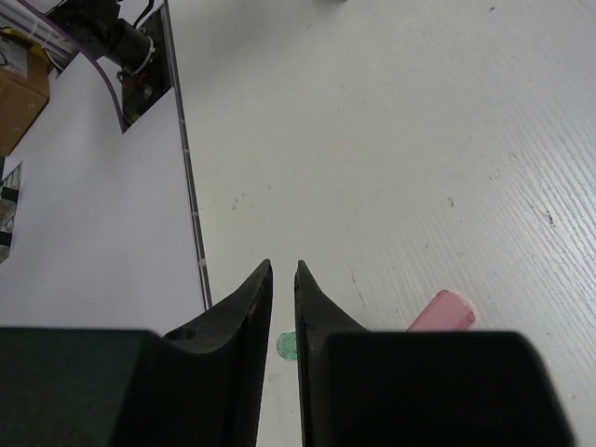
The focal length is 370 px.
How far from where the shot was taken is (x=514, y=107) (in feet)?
0.850

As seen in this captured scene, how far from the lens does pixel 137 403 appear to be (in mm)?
36

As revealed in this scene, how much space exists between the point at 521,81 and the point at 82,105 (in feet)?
2.438

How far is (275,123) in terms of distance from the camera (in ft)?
1.284

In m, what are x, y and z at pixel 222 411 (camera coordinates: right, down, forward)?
(-0.013, 0.031, 0.062)

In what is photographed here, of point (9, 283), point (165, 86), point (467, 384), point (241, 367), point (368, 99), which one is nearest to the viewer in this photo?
point (467, 384)

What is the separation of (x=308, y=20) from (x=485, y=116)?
0.787 ft

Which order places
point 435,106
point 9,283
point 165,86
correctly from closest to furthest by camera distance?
point 435,106
point 165,86
point 9,283

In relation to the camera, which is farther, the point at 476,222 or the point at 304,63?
the point at 304,63

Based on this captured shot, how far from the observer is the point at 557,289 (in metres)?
0.218

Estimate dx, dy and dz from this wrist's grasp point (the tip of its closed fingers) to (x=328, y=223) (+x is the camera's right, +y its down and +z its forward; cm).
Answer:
(3.3, -2.2, 17.2)

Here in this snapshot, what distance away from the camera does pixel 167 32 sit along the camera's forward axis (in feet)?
1.902

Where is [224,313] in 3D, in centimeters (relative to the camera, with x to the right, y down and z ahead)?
(-1.9, 2.1, 9.2)

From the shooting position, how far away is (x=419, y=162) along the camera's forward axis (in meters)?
0.289

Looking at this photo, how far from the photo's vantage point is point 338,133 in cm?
34.0

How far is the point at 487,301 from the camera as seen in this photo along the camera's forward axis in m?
0.237

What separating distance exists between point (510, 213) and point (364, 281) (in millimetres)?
114

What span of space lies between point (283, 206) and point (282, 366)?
14.6cm

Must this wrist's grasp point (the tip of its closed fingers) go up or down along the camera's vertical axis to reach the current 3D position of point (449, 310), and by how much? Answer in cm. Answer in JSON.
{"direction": "down", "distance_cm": 3.7}

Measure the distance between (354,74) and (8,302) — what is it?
2.372 feet

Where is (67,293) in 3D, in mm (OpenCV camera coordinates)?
(-350, 98, 548)

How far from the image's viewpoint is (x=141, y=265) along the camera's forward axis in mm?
457

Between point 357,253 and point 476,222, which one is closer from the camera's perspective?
point 476,222

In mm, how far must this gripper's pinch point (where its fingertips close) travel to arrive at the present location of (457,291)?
155

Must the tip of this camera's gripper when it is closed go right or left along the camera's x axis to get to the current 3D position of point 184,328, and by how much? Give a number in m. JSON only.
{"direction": "left", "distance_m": 0.020}

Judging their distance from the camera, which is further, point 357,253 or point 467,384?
point 357,253

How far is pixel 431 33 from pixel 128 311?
445 mm
